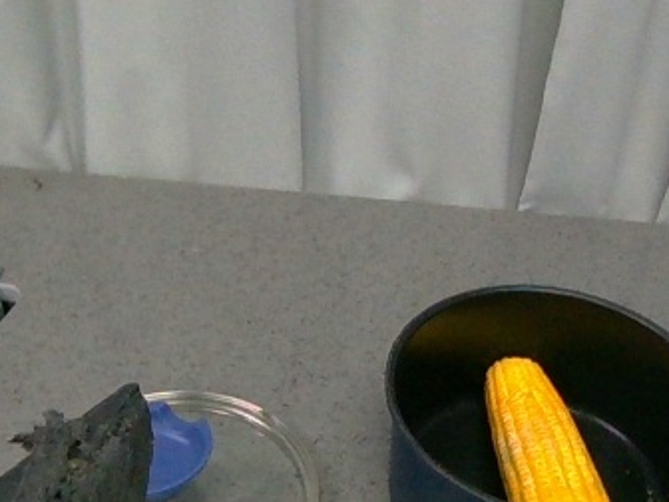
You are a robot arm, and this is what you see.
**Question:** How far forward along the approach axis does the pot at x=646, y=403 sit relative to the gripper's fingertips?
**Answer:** approx. 276 mm

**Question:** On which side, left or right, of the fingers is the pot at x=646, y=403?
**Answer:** right

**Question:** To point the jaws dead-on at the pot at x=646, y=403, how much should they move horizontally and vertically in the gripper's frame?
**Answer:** 129 mm right / 228 mm down

